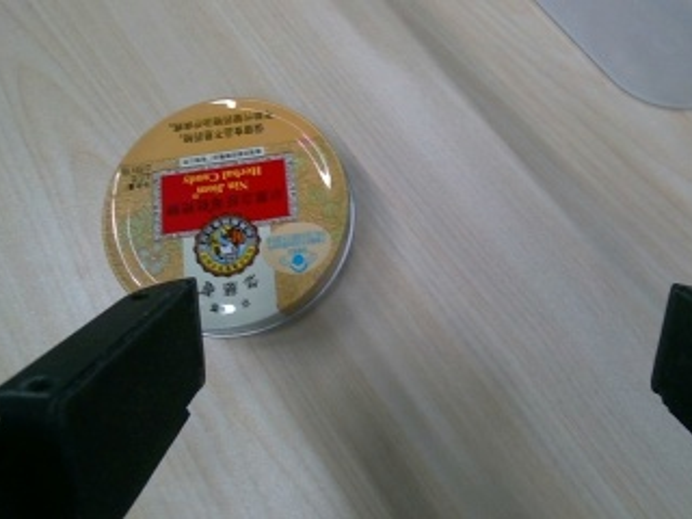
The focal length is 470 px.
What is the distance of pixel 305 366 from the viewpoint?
0.475ft

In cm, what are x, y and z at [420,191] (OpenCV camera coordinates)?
(2.5, -2.3, 15.6)

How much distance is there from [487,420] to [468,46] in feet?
0.425

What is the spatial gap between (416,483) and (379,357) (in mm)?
37

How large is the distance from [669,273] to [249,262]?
0.129m

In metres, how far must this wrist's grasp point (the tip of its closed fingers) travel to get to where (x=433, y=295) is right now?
0.037

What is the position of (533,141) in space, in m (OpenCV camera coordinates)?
(0.064, -0.040, 0.157)

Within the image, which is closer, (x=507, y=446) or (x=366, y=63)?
(x=507, y=446)

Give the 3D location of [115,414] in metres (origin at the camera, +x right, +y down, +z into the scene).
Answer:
(-0.030, 0.020, 0.064)

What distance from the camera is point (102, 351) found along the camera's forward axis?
2.51 inches

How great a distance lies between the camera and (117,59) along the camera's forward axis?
7.06 inches

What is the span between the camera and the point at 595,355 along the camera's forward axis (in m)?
0.137

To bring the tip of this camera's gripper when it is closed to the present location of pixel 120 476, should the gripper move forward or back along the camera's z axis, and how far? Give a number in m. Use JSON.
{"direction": "back", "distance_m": 0.046}

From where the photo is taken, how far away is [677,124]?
0.505ft

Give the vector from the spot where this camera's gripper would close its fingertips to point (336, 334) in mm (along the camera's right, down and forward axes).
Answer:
(-20, 17, 35)

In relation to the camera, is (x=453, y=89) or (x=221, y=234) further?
(x=453, y=89)

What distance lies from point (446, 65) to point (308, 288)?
99mm

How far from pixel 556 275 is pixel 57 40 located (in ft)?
0.655

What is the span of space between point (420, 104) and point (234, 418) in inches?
4.72

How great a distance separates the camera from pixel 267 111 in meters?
0.142

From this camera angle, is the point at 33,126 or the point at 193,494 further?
the point at 33,126

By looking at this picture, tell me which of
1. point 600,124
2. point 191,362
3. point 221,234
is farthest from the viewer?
point 600,124

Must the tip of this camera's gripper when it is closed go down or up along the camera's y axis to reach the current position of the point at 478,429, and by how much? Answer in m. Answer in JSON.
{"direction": "down", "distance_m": 0.043}

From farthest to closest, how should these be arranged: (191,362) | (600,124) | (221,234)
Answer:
(600,124) → (221,234) → (191,362)

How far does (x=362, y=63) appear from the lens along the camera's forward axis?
0.557ft

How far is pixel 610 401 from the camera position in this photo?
0.439ft

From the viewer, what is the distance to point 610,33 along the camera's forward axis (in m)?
0.165
